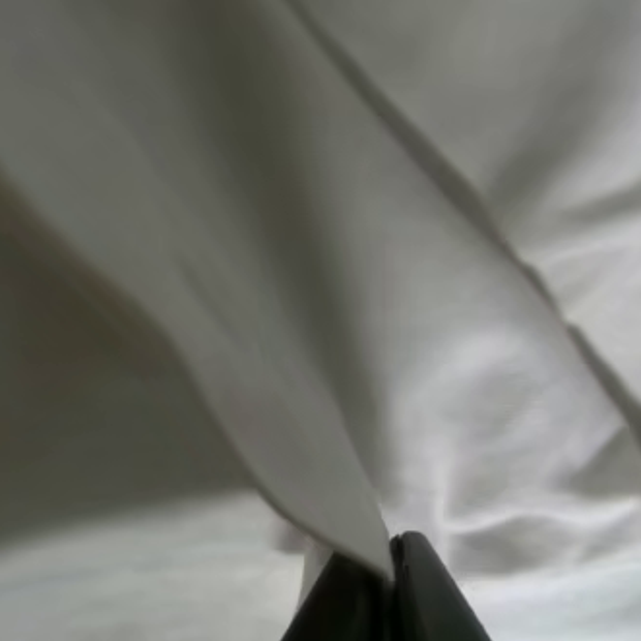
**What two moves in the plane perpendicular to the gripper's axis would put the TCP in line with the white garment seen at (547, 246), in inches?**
1.1 in right; 1.6 in up

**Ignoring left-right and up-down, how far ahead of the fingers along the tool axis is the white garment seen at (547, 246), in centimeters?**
Approx. 2.9 cm

